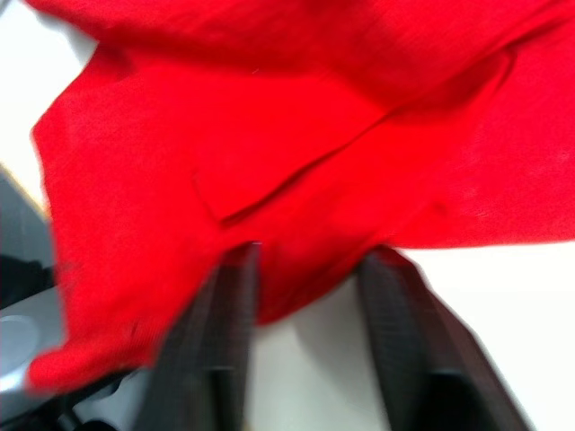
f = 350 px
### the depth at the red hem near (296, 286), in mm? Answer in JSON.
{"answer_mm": 92}

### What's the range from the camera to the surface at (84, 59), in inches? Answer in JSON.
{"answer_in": 5.3}

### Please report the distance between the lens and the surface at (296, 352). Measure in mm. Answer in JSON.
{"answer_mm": 101}

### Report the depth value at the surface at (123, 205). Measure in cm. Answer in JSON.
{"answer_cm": 10.8}

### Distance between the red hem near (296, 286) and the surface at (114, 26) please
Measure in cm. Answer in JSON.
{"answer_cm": 10.0}

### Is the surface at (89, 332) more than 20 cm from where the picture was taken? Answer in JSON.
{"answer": false}

